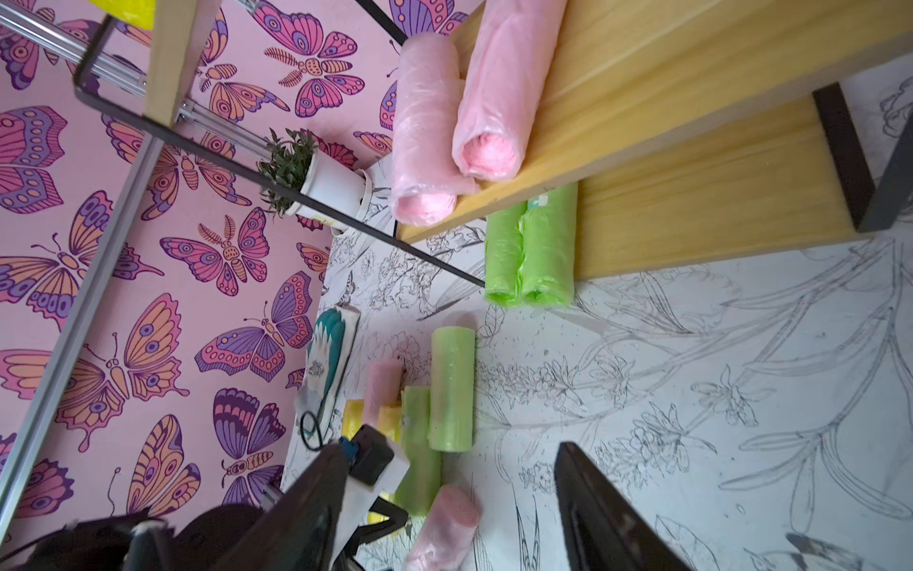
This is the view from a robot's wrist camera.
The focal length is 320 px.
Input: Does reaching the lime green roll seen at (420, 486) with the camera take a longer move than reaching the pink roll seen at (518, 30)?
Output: yes
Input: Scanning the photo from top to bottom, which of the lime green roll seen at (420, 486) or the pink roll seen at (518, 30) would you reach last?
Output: the lime green roll
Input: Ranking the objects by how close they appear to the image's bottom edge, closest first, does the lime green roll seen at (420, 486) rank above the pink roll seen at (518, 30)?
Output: yes
